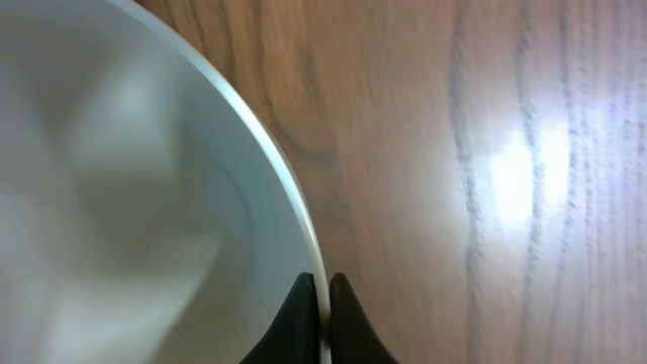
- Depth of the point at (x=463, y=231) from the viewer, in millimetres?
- About 139mm from the camera.
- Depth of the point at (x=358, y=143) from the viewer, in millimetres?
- About 129mm from the camera.
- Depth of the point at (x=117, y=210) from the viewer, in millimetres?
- About 136mm from the camera.
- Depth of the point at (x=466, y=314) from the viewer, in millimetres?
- About 149mm from the camera.
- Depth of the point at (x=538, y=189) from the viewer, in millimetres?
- About 134mm from the camera.
